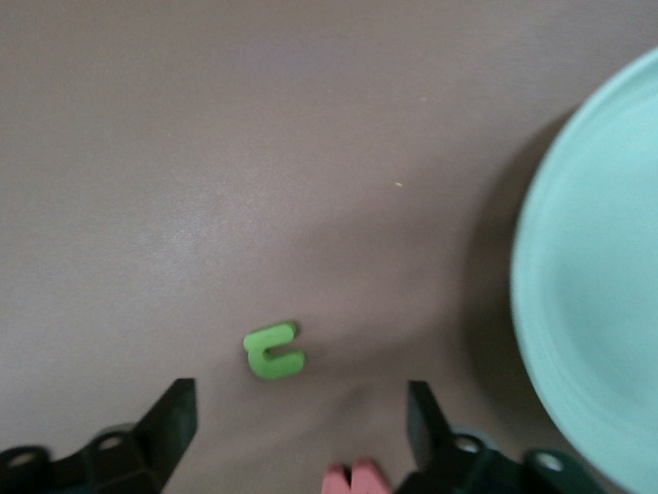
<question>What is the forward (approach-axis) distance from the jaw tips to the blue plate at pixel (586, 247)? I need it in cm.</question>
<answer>1.1</answer>
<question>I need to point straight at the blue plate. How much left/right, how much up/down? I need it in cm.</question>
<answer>right: 12.0 / up: 5.9</answer>
